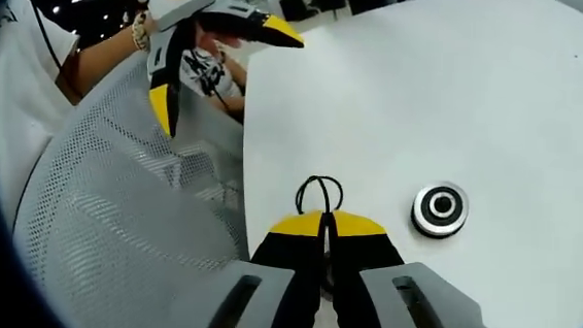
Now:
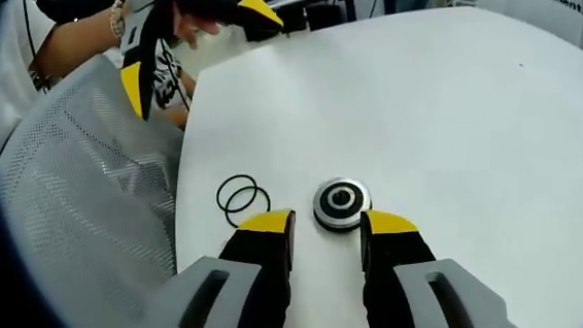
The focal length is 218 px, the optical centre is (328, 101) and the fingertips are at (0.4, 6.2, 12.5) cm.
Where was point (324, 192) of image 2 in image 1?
[424, 198]
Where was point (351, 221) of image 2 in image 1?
[452, 228]
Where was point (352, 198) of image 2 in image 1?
[453, 204]
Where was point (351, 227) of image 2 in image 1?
[449, 234]
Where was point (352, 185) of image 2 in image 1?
[451, 189]
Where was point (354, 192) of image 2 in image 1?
[455, 197]
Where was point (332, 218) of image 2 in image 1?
[432, 225]
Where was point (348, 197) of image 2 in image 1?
[450, 204]
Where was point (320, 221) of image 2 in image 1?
[419, 227]
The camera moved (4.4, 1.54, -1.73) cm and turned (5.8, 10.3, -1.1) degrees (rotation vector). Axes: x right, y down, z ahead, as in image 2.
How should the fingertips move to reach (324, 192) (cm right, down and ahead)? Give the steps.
In image 1: (424, 198)
Lens distortion: too large to triangulate
Depth ≈ 14.9 cm
Right of the camera ≈ -0.2 cm
Down from the camera ≈ 6.6 cm
From the fingertips = (right, down, depth) − fingertips = (-0.2, 6.6, 14.9) − (0.4, 6.2, 12.5) = (-0.6, 0.4, 2.4) cm
Between the fingers? no
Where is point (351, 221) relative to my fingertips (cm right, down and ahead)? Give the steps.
In image 1: (452, 228)
Lens distortion: too large to triangulate
Depth ≈ 12.8 cm
Right of the camera ≈ 1.5 cm
Down from the camera ≈ 7.9 cm
From the fingertips = (right, down, depth) − fingertips = (1.5, 7.9, 12.8) − (0.4, 6.2, 12.5) = (1.1, 1.7, 0.3) cm
Between the fingers? maybe
